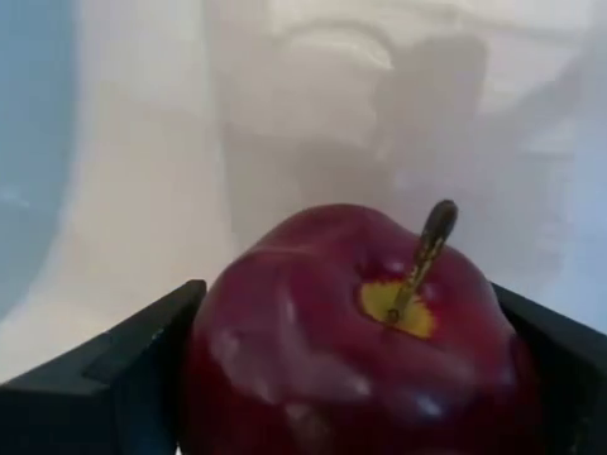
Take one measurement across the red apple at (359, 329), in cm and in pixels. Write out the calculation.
Real span: about 5.9 cm
Edges: (192, 329), (514, 329)
Span in pixels = 514 - 192 = 322 px
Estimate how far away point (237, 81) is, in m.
0.134
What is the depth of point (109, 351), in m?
0.066
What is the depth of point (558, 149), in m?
0.111
